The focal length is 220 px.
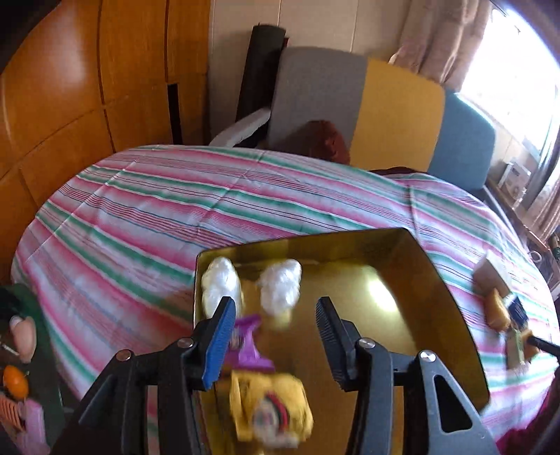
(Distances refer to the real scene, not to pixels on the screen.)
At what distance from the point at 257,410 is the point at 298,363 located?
76 mm

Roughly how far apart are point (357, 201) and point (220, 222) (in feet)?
0.781

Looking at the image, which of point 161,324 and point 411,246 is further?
point 411,246

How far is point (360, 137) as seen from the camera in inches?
29.43

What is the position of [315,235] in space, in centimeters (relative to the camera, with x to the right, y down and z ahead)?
(4.5, -0.9, 24.1)

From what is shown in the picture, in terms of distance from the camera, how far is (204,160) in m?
0.423

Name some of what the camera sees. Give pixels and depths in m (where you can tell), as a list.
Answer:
- purple packet [247, 347]: 0.168 m
- blurred yellow packet [273, 406]: 0.119 m
- wooden wardrobe [70, 88]
- gold-lined box [438, 301]: 0.202 m

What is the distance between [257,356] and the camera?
168mm

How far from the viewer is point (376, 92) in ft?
2.057

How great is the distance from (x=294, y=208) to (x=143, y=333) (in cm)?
27.3

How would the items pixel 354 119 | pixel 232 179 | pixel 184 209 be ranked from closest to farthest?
1. pixel 184 209
2. pixel 232 179
3. pixel 354 119

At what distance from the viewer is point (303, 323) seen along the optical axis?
21.4cm

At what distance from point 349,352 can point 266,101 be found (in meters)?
0.993

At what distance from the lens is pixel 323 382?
0.172m

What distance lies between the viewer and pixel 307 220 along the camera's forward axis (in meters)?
0.318

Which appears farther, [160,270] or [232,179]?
[232,179]

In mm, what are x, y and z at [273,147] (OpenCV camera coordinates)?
(-11, -412, 871)

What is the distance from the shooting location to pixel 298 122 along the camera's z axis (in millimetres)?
786
